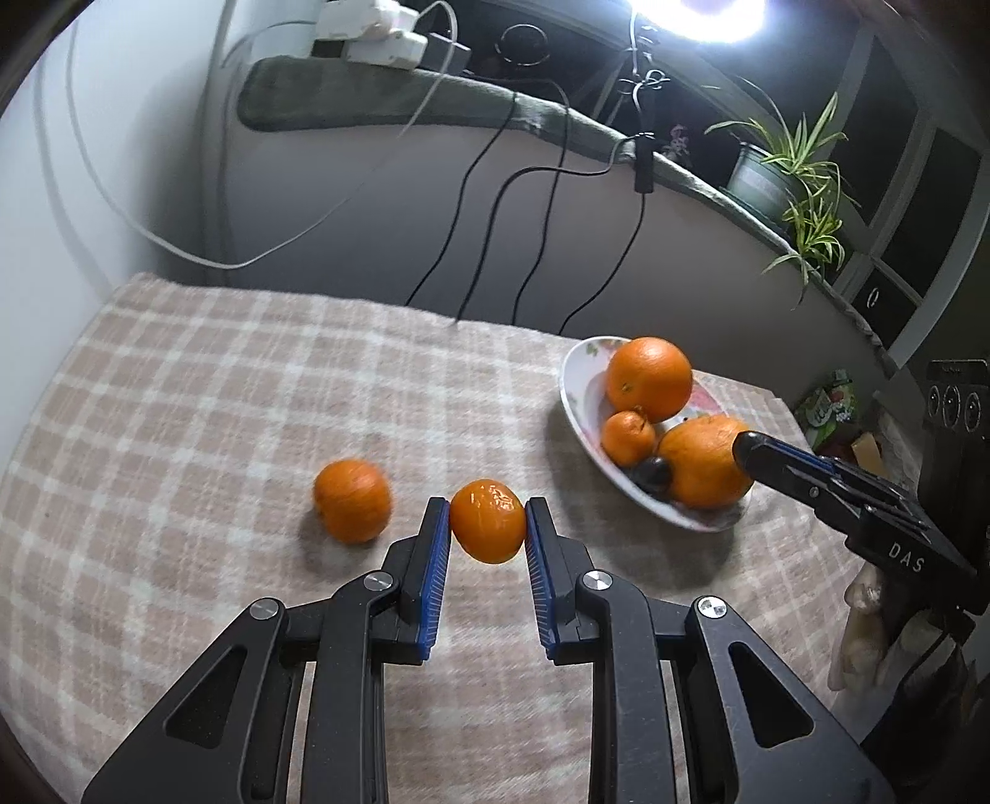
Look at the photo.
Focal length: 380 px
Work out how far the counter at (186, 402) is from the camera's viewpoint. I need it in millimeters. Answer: 178 mm.
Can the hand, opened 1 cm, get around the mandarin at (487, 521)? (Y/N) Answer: N.
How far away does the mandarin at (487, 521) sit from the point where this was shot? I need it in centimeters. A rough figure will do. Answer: 11 cm.
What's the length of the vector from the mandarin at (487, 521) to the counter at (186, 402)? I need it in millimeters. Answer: 198 mm.
